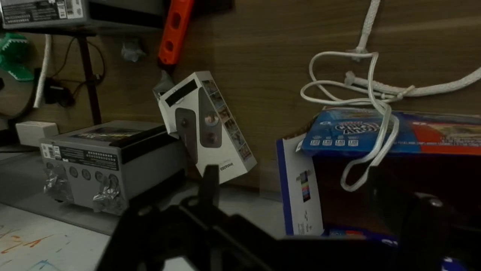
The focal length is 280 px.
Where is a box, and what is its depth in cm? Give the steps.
Pixel: (199, 121)
Edges: (178, 83), (230, 179)
Apparent span = √((230 − 178)² + (179 − 83)²) = 109 px
Real span ≈ 23.0 cm
Depth = focal length × real span / apparent span = 280 × 23.0 / 109 = 59.1 cm
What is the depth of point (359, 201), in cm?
44.1
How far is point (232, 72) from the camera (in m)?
0.591
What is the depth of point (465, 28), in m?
0.415
